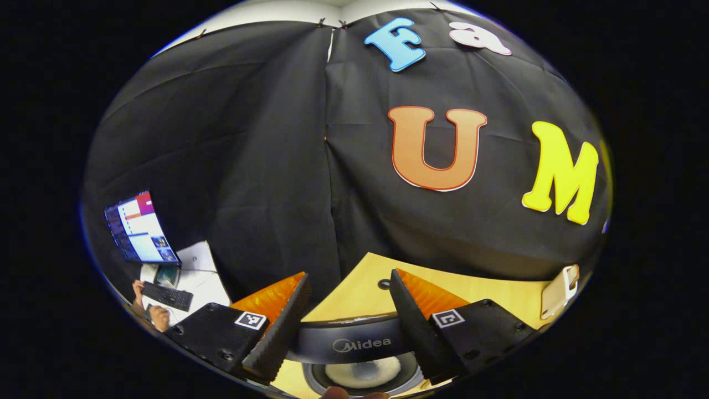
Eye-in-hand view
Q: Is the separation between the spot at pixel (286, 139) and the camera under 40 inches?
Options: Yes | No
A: Yes
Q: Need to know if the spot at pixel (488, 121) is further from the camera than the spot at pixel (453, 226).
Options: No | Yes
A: No
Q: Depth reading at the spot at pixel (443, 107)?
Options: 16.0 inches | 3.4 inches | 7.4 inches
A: 16.0 inches
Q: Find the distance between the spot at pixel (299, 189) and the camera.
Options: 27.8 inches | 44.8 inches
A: 27.8 inches
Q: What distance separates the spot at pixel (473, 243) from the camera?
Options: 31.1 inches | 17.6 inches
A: 17.6 inches
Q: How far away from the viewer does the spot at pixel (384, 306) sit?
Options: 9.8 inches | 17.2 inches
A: 17.2 inches
